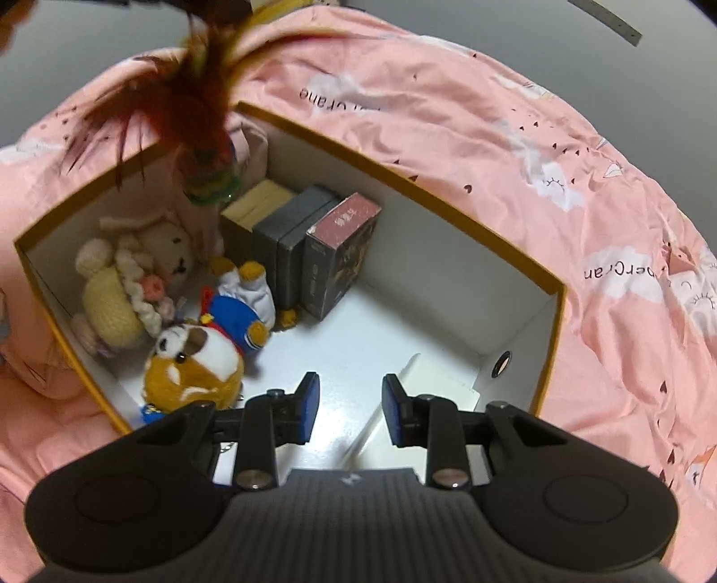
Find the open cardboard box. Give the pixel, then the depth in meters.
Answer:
(516, 264), 0.199 meters

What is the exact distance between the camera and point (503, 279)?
212 millimetres

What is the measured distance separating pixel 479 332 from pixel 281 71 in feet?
1.539

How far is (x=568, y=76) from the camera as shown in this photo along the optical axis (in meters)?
1.190

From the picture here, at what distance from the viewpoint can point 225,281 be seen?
225 millimetres

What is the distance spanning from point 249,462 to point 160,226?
21.7 centimetres

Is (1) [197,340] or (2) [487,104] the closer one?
(1) [197,340]

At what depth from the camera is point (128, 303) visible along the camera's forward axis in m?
0.174

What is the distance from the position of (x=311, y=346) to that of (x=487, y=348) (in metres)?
0.145

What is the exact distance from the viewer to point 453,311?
0.861 ft

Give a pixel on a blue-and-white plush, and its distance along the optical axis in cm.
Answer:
(251, 305), 22.0 cm

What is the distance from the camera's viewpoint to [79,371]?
104 millimetres

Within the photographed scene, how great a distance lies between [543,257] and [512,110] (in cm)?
40.0

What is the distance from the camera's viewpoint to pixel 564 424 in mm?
213

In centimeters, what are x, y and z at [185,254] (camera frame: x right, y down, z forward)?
(-12.7, -3.6, 23.3)

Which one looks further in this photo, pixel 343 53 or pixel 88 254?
pixel 343 53

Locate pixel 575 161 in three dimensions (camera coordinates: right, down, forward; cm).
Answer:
(45.2, -28.4, 52.8)

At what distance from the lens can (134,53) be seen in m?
0.886

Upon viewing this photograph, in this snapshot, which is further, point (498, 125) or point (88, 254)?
point (498, 125)

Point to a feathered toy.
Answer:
[210,135]

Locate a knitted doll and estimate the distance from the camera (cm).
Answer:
[121, 296], 17.1 cm

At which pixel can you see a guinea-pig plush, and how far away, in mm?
(196, 363), 176 mm
